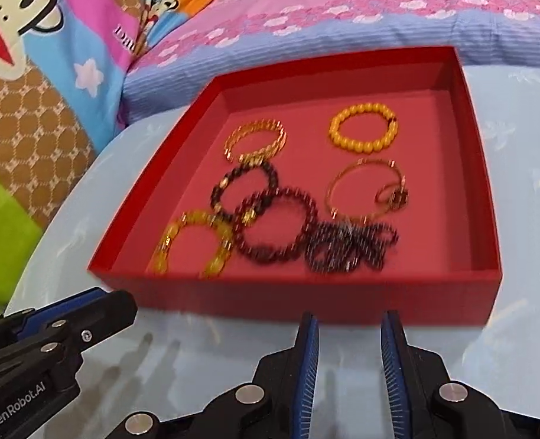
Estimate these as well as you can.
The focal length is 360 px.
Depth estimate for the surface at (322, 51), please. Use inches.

16.0

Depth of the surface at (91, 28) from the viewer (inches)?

18.9

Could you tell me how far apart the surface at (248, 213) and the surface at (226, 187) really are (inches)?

2.0

